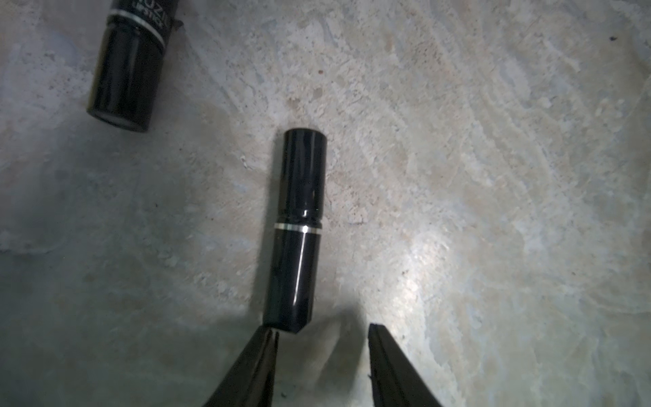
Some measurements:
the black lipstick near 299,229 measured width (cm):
1.9
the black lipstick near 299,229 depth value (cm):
9.3
